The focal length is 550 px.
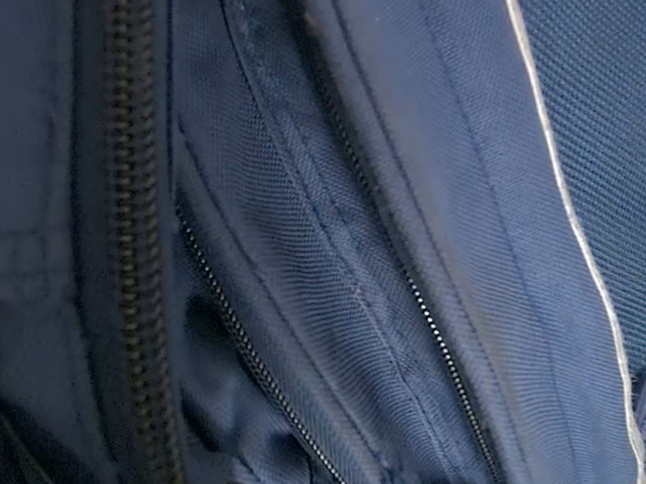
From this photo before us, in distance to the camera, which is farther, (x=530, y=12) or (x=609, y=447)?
(x=609, y=447)

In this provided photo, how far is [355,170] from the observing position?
0.10 metres

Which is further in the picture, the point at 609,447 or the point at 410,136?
the point at 609,447

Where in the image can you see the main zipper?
(131, 172)

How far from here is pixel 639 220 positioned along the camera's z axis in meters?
0.18

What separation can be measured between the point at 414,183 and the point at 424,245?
0.01 m

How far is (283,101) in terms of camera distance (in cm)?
9.8

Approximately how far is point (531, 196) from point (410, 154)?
3.4 centimetres

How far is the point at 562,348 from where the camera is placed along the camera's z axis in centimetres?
14.1

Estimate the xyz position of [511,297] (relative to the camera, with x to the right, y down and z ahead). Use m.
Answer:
(0.038, 0.011, 0.126)

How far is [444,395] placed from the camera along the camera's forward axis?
125 millimetres

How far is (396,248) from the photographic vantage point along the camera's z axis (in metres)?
0.11

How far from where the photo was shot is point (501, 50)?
11.2 centimetres

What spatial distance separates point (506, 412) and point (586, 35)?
0.301ft

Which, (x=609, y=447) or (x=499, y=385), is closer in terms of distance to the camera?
(x=499, y=385)

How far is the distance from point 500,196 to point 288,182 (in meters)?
0.04

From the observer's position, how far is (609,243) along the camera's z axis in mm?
172

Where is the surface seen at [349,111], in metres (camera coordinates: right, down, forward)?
(0.004, -0.022, 0.098)
